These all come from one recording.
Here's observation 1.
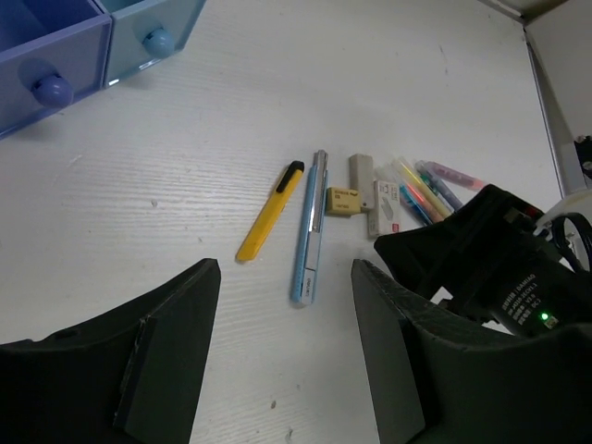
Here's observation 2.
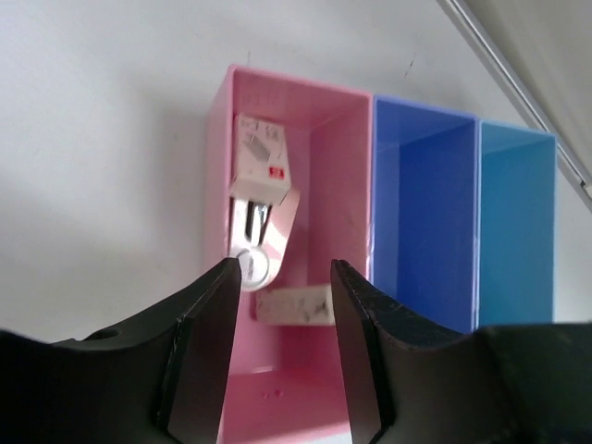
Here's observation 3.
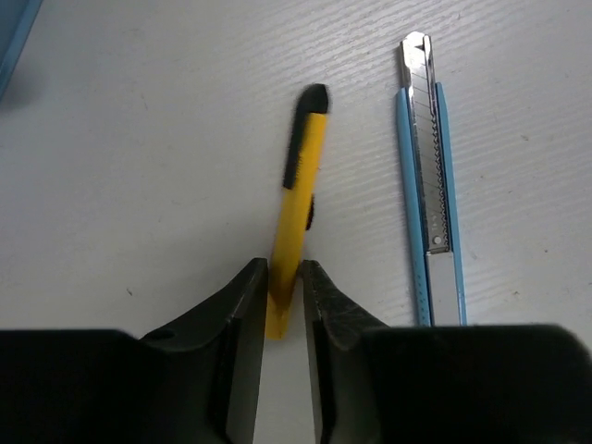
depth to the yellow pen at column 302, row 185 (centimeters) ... 14.1
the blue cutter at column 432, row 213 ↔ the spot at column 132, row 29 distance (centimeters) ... 13.4
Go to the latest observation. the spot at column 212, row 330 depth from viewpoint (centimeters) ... 7.7
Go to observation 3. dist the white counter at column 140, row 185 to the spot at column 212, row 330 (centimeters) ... 9.3
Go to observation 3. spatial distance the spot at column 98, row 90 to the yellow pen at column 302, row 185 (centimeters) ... 8.9
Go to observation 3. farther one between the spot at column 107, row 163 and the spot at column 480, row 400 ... spot at column 107, row 163
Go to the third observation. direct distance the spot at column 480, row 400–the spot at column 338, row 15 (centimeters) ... 13.8
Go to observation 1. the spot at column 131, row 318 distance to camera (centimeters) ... 8.6
